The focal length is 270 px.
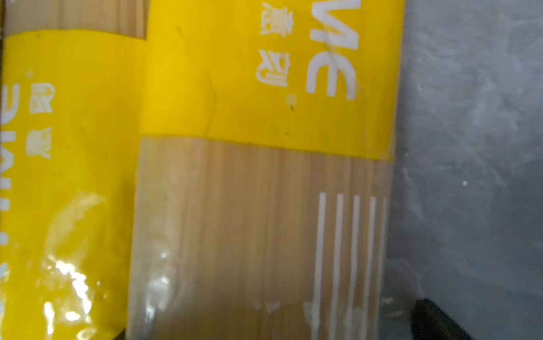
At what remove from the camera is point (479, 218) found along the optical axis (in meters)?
0.09

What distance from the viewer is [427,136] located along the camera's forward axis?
93 millimetres

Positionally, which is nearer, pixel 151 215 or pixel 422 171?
pixel 151 215

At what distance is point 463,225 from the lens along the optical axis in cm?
9.1

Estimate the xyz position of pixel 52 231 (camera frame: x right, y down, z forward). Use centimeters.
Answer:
(-6.6, 1.7, 8.6)

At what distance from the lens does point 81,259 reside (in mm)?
85

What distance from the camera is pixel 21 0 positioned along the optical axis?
3.52 inches

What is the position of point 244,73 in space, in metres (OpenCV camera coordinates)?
(-0.007, -0.025, 0.072)

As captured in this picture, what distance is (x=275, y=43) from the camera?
0.239ft

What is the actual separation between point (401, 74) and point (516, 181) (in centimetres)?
5.3

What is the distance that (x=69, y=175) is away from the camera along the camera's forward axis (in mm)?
85

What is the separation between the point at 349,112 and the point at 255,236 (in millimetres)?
42

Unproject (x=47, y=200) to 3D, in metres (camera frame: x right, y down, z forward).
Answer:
(-0.068, 0.009, 0.086)

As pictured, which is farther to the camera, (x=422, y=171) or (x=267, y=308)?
(x=422, y=171)

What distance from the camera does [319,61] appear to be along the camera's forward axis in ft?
0.24

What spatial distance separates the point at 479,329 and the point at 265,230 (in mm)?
86

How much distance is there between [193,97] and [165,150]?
15mm

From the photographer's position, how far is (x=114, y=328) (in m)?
0.09

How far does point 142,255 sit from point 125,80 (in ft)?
0.16

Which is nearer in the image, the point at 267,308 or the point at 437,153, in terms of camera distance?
the point at 267,308
